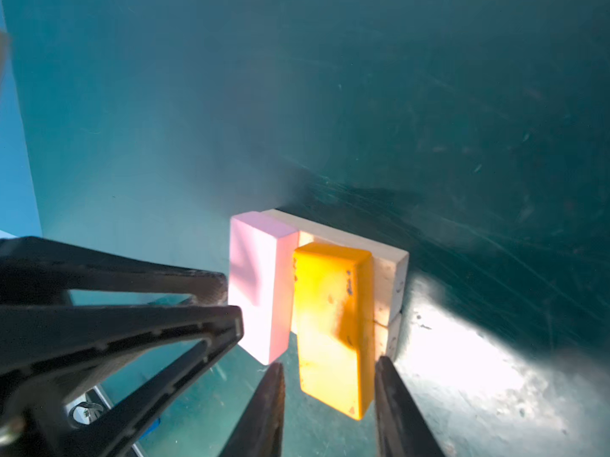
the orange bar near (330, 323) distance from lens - 0.102 meters.
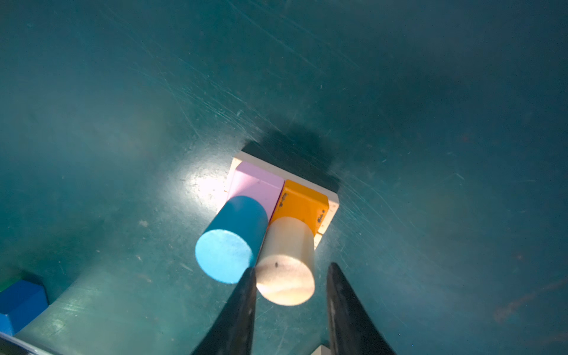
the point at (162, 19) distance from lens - 0.119 meters.
